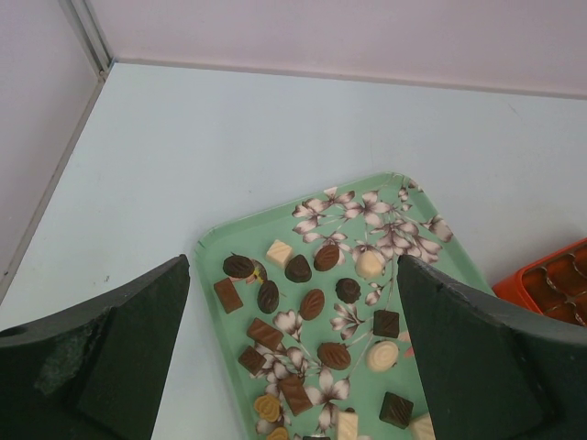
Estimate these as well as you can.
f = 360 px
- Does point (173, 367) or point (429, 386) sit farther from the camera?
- Point (173, 367) is further away.
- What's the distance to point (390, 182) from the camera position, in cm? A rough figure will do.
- About 49 centimetres.
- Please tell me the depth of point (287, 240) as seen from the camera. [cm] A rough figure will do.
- Its depth is about 44 centimetres.
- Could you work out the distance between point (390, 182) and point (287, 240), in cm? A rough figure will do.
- Close to 17 centimetres.
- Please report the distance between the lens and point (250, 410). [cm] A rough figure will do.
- I'd say 35 centimetres.
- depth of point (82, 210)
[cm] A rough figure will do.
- Looks like 45 centimetres.
